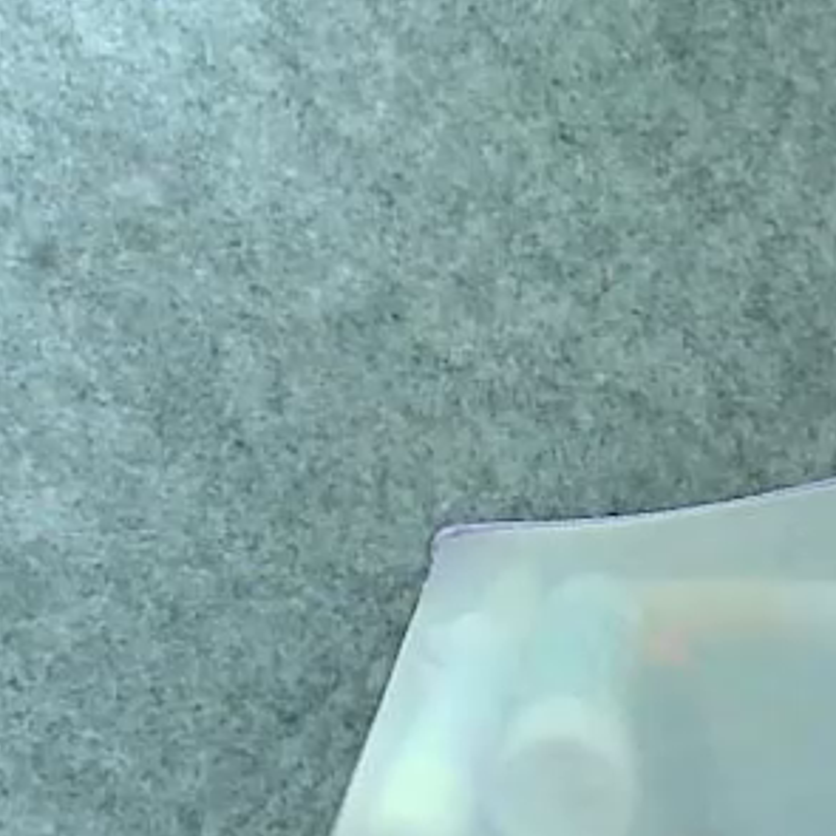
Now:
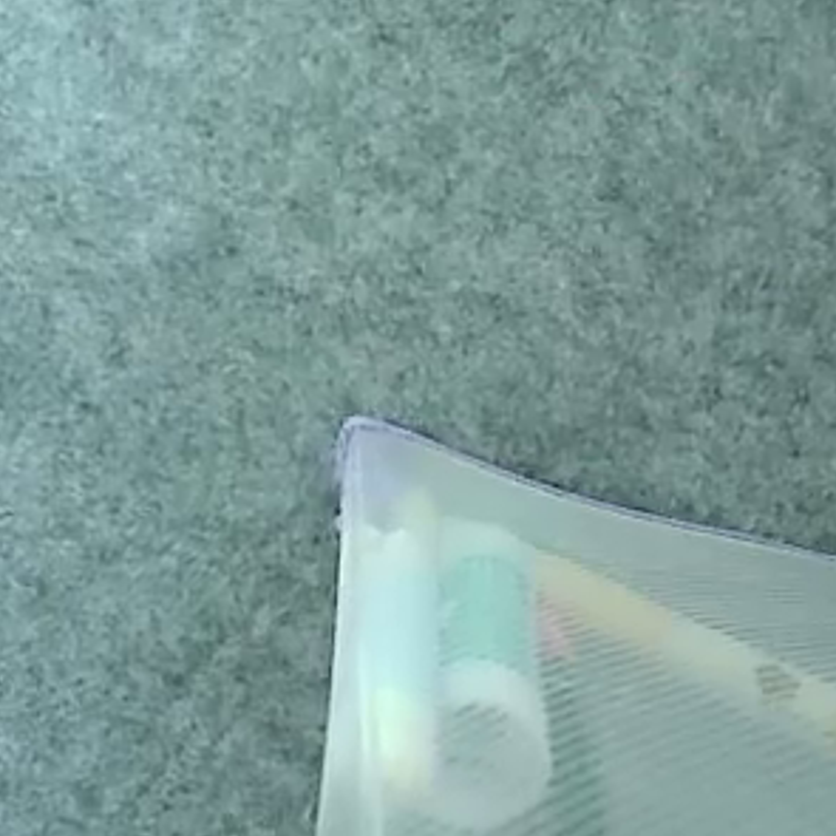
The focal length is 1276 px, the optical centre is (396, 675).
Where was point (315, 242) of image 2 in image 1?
[475, 319]
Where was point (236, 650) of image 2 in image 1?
[349, 697]
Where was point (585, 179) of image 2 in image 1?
[733, 295]
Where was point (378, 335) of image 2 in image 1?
[522, 416]
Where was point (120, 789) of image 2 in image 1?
[222, 816]
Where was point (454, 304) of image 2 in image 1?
[597, 396]
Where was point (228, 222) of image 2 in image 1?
[397, 289]
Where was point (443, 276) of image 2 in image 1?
[590, 368]
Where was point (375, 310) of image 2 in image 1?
[522, 391]
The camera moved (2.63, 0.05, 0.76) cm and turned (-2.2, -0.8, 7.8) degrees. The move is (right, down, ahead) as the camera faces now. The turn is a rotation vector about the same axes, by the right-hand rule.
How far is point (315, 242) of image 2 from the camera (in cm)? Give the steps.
In image 1: (475, 319)
Lens distortion: small
With the camera's turn undone = (475, 319) rotated by (2.2, 0.8, -7.8) degrees = (441, 257)
Parallax in x = 441 − 315 = 126 px
Pixels from centre = 441 − 396 = 45 px
Depth = (focal length × move right − pixels from centre × move ahead) ÷ parallax = (1276 × 2.63 − 45 × 0.76) ÷ 126 = (3355.88 − 34.2) ÷ 126 = 3321.68 ÷ 126 = 26.4 cm
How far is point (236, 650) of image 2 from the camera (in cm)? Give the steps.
In image 1: (349, 697)
Lens distortion: small
With the camera's turn undone = (349, 697) rotated by (2.2, 0.8, -7.8) degrees = (367, 653)
Parallax in x = 367 − 236 = 131 px
Pixels from centre = 367 − 396 = -29 px
Depth = (focal length × move right − pixels from centre × move ahead) ÷ parallax = (1276 × 2.63 − (-29) × 0.76) ÷ 131 = (3355.88 − (-22.04)) ÷ 131 = 3377.92 ÷ 131 = 25.8 cm
